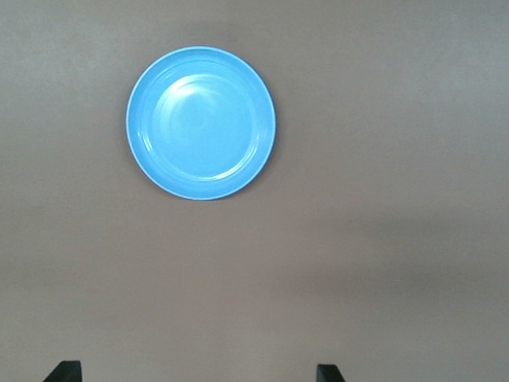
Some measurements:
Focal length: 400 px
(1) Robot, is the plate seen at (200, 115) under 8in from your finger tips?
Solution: no
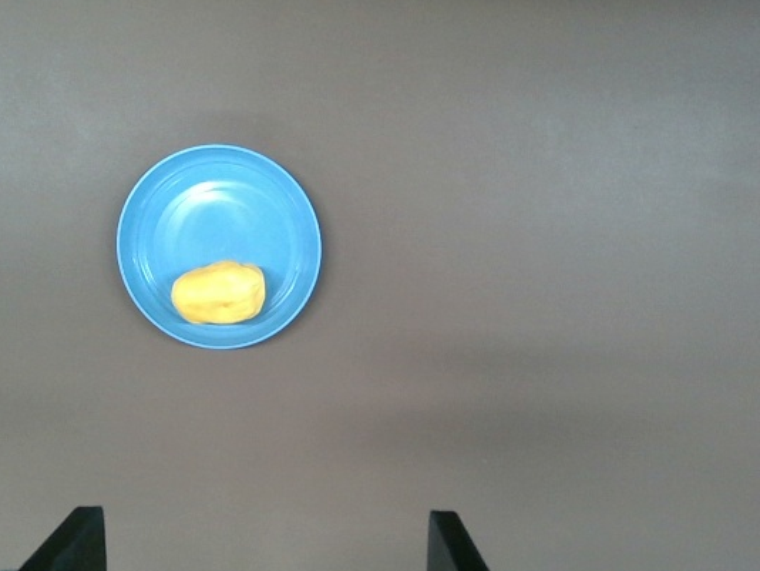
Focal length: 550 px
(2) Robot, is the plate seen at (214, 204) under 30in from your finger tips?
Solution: yes
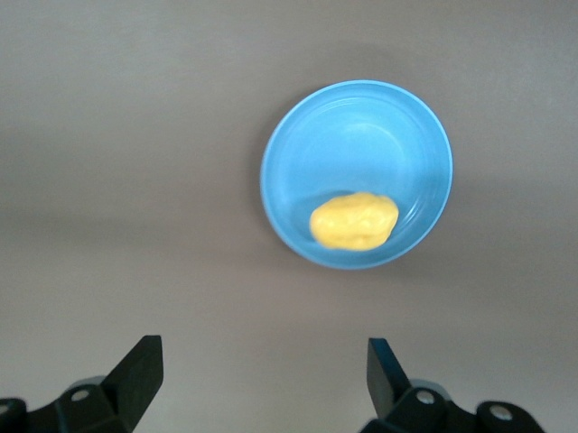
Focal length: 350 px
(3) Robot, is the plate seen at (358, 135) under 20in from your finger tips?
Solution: yes
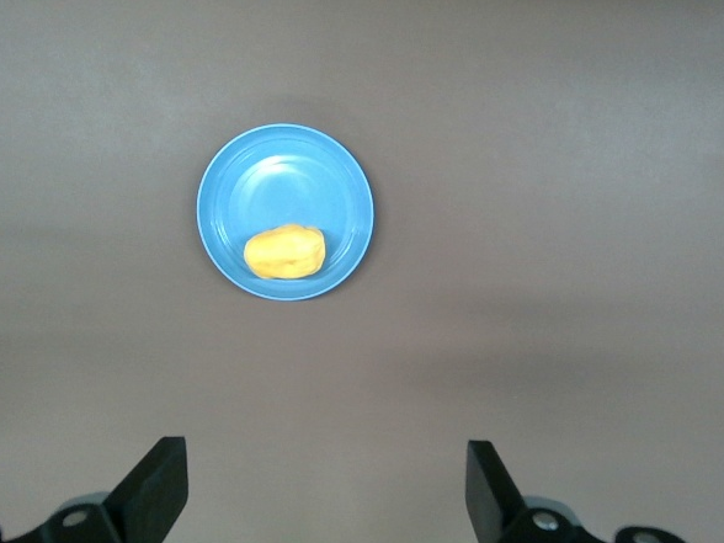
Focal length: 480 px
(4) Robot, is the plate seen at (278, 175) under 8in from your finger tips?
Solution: no
